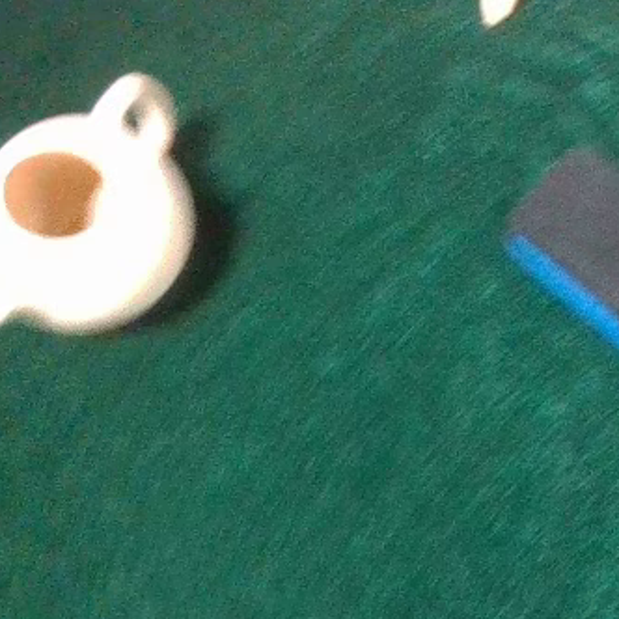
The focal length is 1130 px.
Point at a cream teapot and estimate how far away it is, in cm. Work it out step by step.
Pixel: (79, 217)
Edges: (55, 116), (98, 328)
Size in the image = sqrt((98 - 55)^2 + (328 - 116)^2) = 216 px
Physical size: about 8.9 cm
Depth = focal length * physical size / size in the image = 1130 * 8.9 / 216 = 46.6 cm
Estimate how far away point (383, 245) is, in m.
0.513
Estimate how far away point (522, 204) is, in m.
0.495
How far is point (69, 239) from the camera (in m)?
0.460
